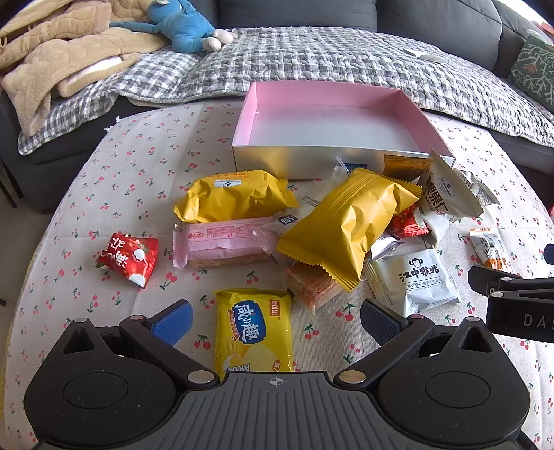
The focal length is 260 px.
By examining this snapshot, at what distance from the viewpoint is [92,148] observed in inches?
19.23

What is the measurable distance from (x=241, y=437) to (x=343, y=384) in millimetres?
30

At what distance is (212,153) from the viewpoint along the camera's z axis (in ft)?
1.061

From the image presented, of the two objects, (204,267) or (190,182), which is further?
(190,182)

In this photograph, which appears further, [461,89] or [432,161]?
[461,89]

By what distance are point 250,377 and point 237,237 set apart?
159mm

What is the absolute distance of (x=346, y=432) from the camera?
0.041 m

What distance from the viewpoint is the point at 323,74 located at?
0.386 m

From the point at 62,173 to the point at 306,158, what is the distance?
28.86 inches

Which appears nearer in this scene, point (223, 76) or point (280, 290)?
point (280, 290)

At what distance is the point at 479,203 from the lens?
162 millimetres

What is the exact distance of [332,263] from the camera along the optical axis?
0.171 m

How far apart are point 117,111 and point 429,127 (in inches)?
22.49

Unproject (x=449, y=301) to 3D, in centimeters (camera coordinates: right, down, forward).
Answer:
(15.4, 5.6, 18.9)

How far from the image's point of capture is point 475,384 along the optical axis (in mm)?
45

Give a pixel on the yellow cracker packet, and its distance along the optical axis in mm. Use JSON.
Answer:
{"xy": [255, 331], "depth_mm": 171}

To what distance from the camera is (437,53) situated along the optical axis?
539 mm

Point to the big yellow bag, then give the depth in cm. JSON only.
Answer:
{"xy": [346, 228], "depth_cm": 17.2}

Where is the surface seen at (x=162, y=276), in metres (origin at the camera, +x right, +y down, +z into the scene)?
(-0.106, 0.034, 0.222)
